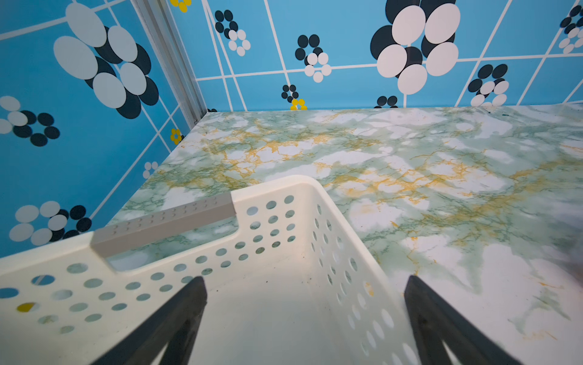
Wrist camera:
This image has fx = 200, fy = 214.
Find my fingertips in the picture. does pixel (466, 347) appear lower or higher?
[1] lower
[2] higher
[1]
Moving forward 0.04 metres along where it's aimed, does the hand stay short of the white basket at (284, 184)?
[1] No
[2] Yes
[2]
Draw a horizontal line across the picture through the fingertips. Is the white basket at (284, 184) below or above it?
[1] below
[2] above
[2]
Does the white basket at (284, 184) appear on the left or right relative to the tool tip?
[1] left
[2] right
[1]
